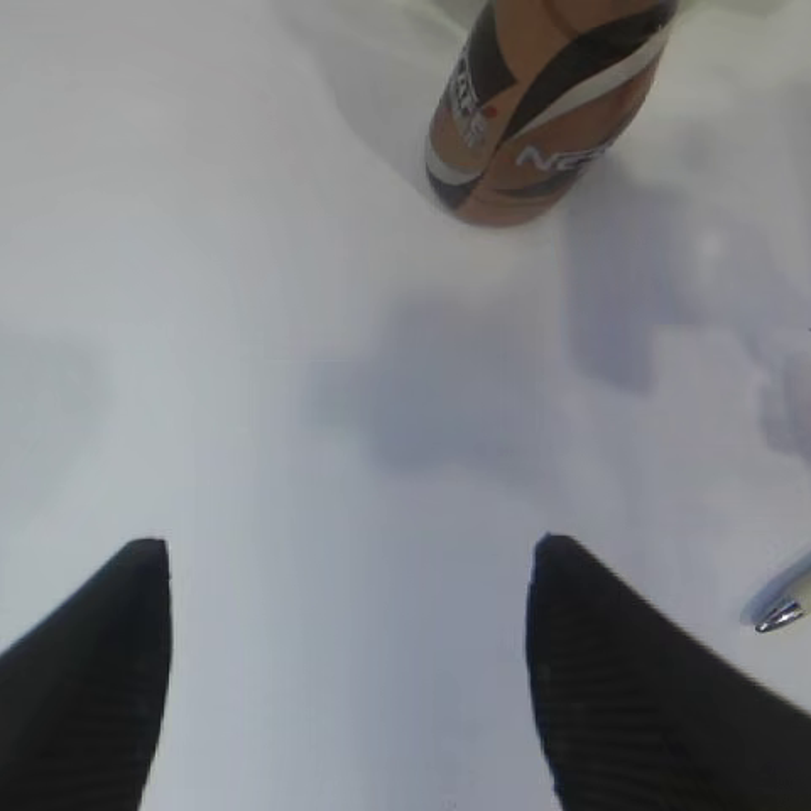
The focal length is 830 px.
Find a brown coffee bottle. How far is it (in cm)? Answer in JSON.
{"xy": [555, 75], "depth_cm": 23.3}
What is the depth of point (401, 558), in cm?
29.8
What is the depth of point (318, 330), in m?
0.312
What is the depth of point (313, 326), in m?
0.312
